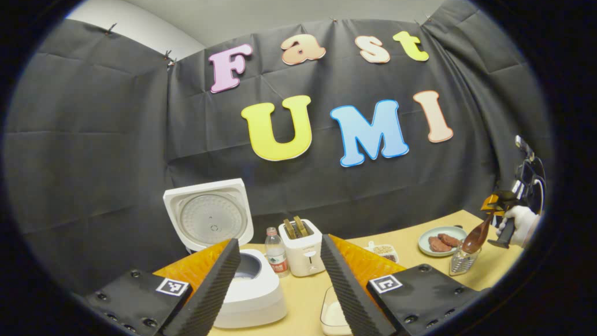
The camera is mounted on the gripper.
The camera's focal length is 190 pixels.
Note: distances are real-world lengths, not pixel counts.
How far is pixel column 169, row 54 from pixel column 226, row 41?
21.2 inches.
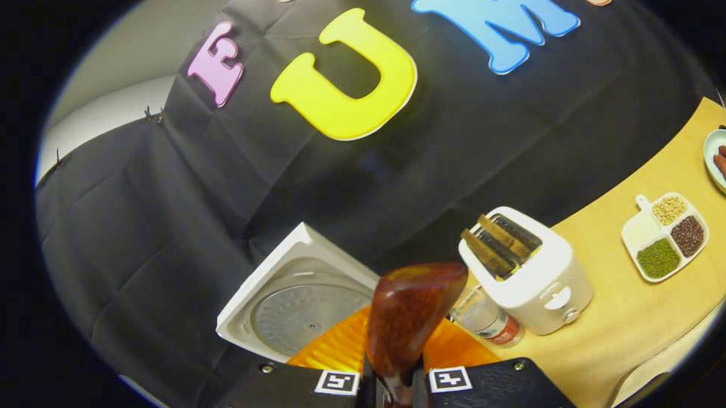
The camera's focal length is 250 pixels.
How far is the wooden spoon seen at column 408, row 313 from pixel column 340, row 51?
22.6 inches.
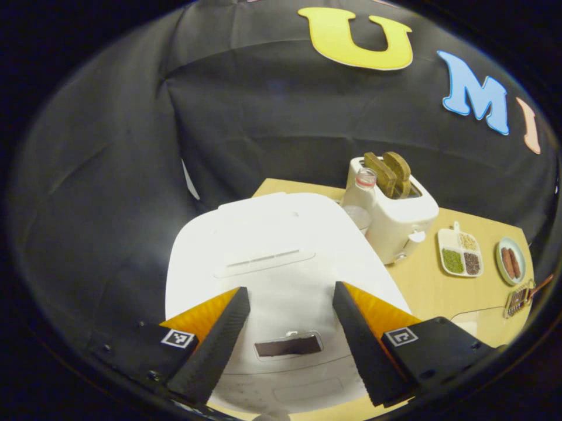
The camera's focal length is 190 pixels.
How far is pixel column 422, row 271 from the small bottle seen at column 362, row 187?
12.9 inches.
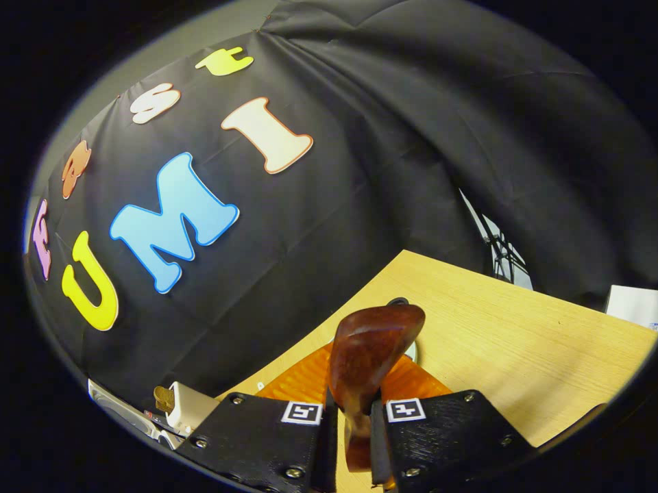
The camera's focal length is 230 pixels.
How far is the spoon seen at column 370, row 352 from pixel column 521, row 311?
11.4 inches.
